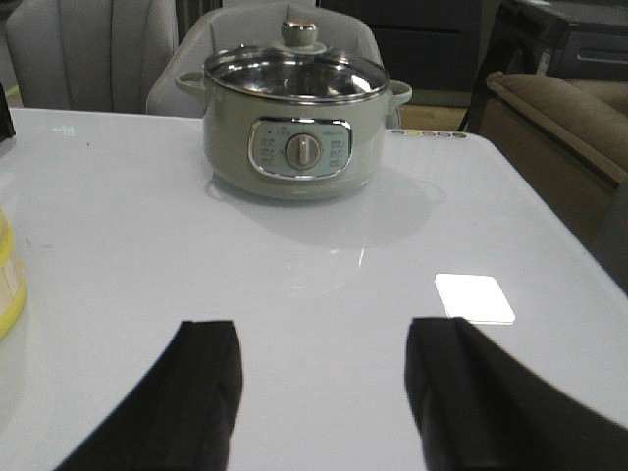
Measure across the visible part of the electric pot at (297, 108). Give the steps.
Real size ≈ 25.2 cm
Edge pixels: (208, 156), (387, 74)
Size in the image = √((387 - 208)² + (156 - 74)²) = 197 px
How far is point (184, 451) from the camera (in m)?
0.073
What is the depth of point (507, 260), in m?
0.548
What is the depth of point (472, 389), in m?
0.089
